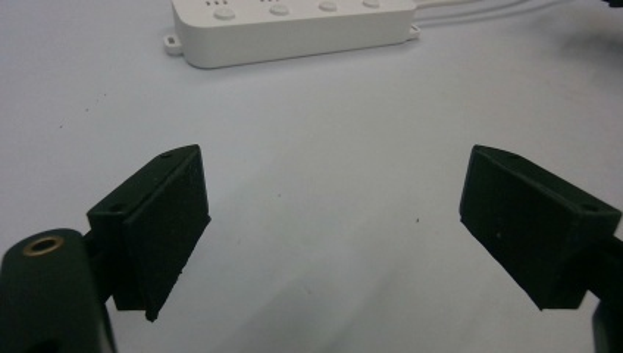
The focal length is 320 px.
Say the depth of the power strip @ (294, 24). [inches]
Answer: 9.4 in.
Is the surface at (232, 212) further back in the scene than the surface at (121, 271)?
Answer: Yes.
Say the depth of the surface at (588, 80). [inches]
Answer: 11.4 in.
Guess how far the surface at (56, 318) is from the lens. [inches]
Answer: 1.9 in.
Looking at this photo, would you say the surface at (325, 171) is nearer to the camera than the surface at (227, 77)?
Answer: Yes.
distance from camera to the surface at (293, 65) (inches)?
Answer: 10.0 in.
